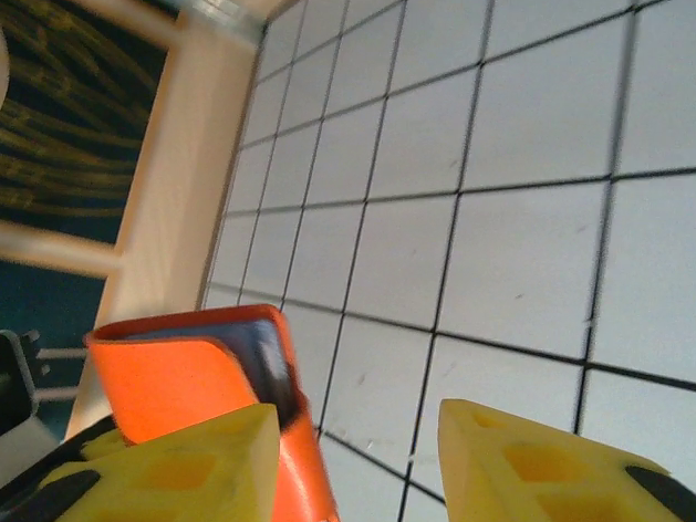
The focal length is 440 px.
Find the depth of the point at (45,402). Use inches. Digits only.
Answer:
22.4
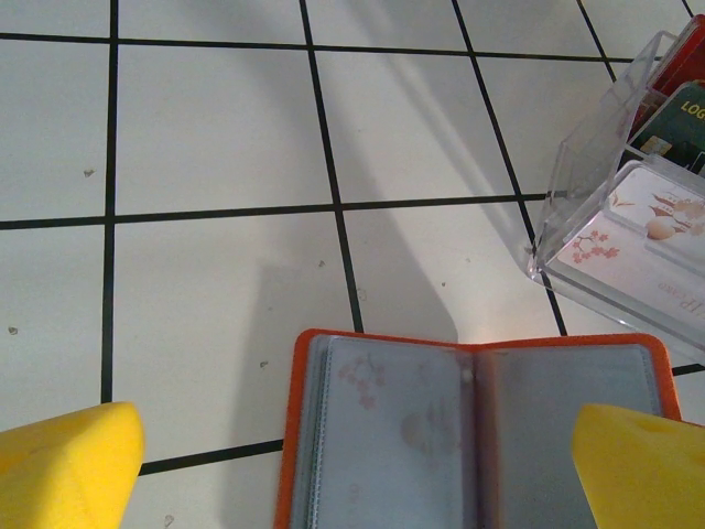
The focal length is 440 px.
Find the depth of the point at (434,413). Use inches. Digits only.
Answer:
6.8
